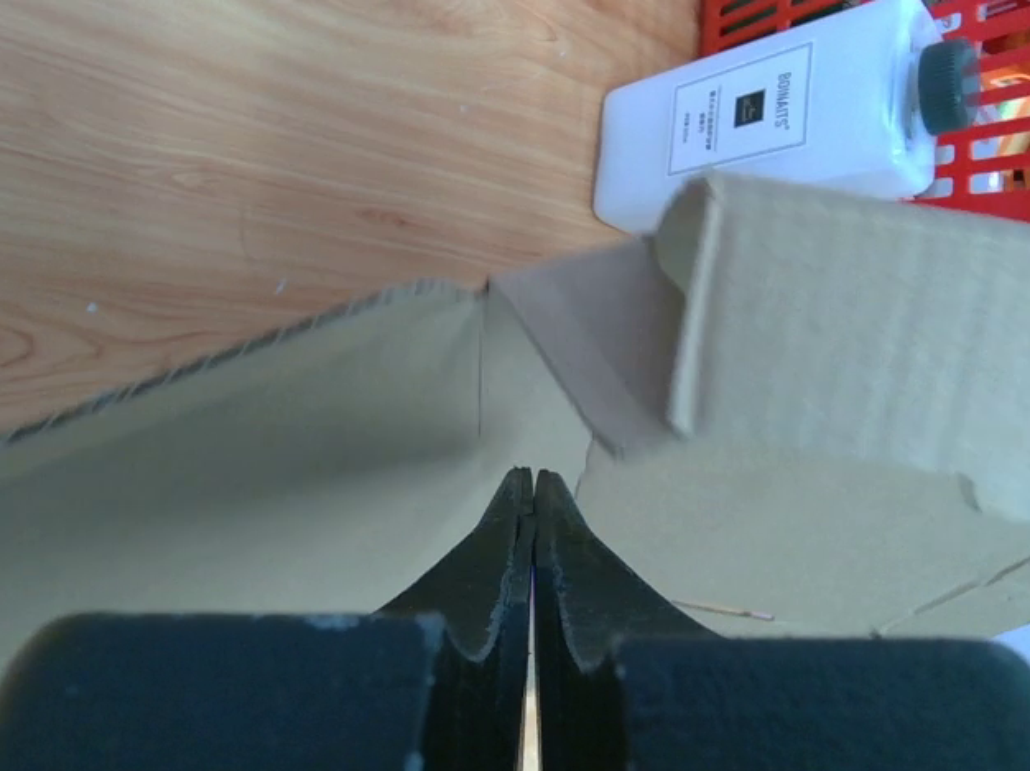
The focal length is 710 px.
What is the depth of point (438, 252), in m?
0.322
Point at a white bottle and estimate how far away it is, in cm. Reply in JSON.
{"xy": [820, 107], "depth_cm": 30.0}
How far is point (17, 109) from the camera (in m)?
0.210
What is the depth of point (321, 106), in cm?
27.9
